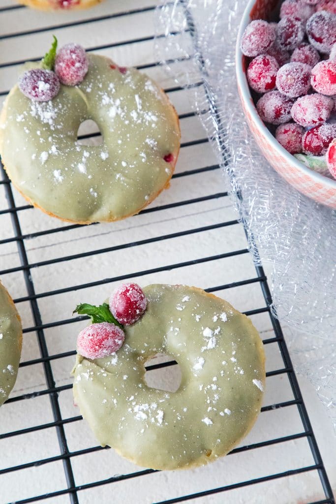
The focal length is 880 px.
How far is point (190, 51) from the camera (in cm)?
39.9
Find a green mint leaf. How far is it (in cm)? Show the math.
Location: (97, 313)
Edge pixels: (76, 306), (122, 326)
Size in pixels = sqrt((122 - 76)^2 + (326 - 306)^2) = 50 px
True size ≈ 2.0 cm
Depth = focal length * true size / size in pixels = 880 * 2.0 / 50 = 35.2 cm
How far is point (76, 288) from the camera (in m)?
0.379
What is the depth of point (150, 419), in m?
0.342
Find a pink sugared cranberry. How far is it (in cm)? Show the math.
Location: (100, 340)
Edge pixels: (77, 347), (124, 333)
Size in pixels = sqrt((124 - 77)^2 + (347 - 333)^2) = 49 px
True size ≈ 1.9 cm
Depth = focal length * true size / size in pixels = 880 * 1.9 / 49 = 34.1 cm
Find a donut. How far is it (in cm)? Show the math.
Location: (198, 393)
Edge pixels: (90, 426), (258, 334)
Size in pixels = sqrt((258 - 90)^2 + (426 - 334)^2) = 192 px
True size ≈ 7.6 cm
Depth = focal length * true size / size in pixels = 880 * 7.6 / 192 = 34.8 cm
